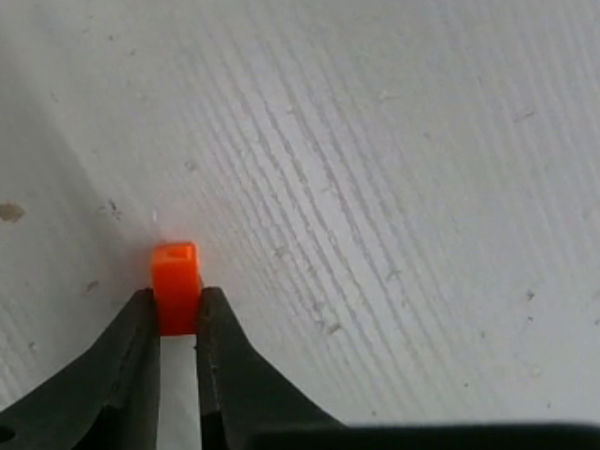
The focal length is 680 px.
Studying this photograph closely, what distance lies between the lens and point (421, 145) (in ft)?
0.53

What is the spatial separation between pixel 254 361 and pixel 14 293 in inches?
2.69

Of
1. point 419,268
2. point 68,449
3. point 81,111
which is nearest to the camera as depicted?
point 68,449

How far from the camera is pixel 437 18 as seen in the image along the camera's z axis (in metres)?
0.16

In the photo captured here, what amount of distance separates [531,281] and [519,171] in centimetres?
2.8

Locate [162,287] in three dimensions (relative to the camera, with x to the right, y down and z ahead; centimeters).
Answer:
(-2.9, 1.3, 14.4)

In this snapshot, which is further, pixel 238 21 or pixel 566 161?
pixel 566 161

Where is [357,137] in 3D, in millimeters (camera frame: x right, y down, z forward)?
(13, -20, 157)

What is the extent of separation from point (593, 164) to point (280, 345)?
0.287 ft

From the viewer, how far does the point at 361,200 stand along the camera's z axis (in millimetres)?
160

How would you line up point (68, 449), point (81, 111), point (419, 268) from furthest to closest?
point (419, 268) > point (81, 111) > point (68, 449)

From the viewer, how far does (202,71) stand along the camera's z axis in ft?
0.47

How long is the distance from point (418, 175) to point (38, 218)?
0.09 meters

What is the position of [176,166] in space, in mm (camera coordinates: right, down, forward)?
(-27, -13, 147)

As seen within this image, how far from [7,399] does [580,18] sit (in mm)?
158

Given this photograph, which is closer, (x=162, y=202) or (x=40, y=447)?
(x=40, y=447)

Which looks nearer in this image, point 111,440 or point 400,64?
point 111,440

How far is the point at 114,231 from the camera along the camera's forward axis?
14.5 cm

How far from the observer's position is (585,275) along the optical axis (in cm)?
18.0

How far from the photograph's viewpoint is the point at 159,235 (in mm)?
148

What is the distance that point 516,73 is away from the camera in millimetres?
165

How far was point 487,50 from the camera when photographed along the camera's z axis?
16.2 cm

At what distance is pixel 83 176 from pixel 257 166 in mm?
38
